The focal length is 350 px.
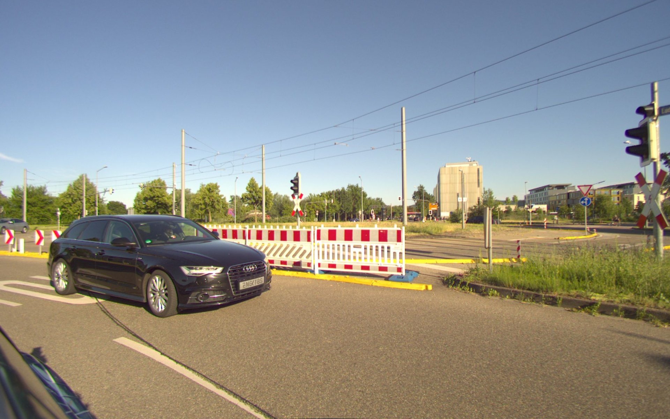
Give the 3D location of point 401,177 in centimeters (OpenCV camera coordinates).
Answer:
(511, -213, 2463)

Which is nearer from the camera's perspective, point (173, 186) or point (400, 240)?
point (400, 240)

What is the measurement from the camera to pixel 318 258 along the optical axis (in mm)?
9755

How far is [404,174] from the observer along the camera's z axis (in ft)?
81.1

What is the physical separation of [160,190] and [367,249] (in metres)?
65.4

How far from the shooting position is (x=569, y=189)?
76.2 ft

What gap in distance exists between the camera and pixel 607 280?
205 inches

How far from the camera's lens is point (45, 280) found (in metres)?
6.70

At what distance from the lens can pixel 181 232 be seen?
710 cm

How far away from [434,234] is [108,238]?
1704 cm

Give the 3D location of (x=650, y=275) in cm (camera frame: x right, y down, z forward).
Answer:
(460, 94, 499)

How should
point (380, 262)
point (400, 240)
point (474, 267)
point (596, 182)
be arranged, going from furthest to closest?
point (596, 182) > point (380, 262) > point (474, 267) > point (400, 240)

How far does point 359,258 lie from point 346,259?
467mm

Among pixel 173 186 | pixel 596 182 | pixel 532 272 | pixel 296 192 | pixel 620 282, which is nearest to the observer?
pixel 620 282

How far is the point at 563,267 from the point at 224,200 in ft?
248

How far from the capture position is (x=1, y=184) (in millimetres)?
45961

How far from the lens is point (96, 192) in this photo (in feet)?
219

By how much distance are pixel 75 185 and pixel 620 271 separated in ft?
260

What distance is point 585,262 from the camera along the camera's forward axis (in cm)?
636

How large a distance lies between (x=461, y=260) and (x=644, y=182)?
4.28m

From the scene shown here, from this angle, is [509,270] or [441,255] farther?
[441,255]

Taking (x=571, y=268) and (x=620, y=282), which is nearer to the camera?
(x=620, y=282)

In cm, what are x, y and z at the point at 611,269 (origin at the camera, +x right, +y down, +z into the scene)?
(434, 92, 536)
